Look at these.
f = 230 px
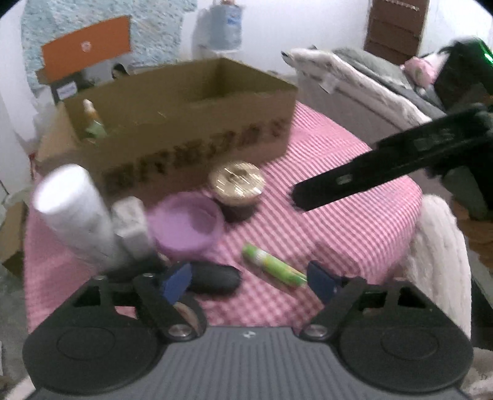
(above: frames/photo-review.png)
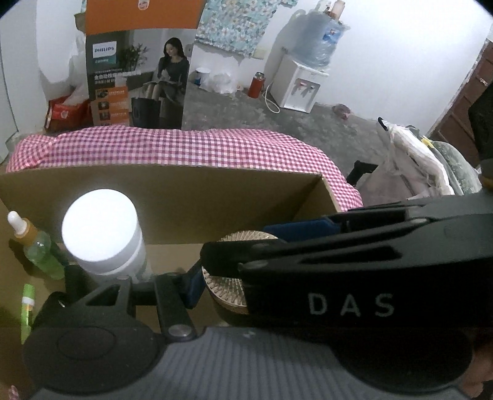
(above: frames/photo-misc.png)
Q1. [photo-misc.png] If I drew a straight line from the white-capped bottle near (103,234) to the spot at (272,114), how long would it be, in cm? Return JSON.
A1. {"estimate_cm": 146.5}

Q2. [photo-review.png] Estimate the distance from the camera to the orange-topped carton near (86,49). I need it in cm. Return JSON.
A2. {"estimate_cm": 65.7}

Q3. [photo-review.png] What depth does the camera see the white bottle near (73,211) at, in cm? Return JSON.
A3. {"estimate_cm": 13.2}

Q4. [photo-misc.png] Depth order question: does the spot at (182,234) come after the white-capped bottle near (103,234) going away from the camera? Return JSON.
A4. {"estimate": true}

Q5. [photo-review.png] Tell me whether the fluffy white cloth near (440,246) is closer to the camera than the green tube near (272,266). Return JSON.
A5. {"estimate": false}

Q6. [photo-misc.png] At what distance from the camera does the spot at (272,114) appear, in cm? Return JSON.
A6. {"estimate_cm": 141.0}

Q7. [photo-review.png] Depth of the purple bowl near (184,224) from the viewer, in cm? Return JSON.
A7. {"estimate_cm": 24.7}

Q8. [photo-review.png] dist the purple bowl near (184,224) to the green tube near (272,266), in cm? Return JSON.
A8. {"estimate_cm": 10.7}

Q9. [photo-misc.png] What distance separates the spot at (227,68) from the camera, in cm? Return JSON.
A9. {"estimate_cm": 140.3}

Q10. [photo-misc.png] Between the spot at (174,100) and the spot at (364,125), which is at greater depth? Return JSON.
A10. {"estimate": "spot at (364,125)"}

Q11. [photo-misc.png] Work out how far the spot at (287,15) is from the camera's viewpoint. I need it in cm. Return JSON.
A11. {"estimate_cm": 111.8}

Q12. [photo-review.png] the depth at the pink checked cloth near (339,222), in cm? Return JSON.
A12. {"estimate_cm": 26.3}

